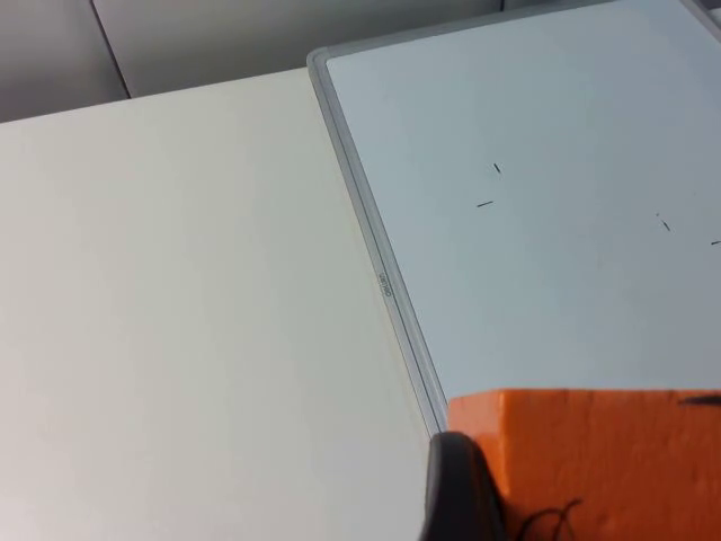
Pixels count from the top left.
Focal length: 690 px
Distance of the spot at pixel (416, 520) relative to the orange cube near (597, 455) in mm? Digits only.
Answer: 332
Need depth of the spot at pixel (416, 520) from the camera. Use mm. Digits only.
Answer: 413
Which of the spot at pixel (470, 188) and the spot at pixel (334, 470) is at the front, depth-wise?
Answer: spot at pixel (334, 470)
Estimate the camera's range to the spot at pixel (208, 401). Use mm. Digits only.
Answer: 467
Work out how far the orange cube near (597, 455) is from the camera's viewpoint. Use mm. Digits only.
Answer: 103
